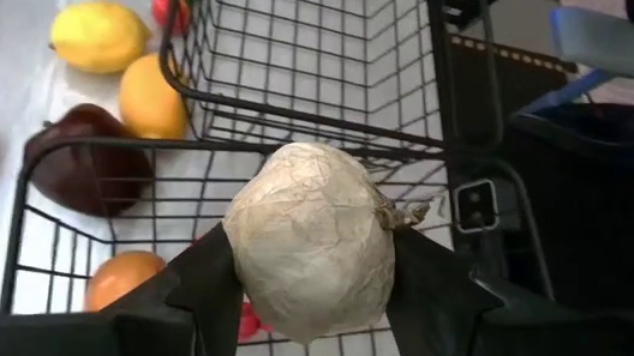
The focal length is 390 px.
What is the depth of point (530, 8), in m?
1.30
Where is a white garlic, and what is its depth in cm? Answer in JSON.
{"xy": [310, 237], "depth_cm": 8.5}
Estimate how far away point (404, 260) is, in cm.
8.5
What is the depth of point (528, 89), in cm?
119.7
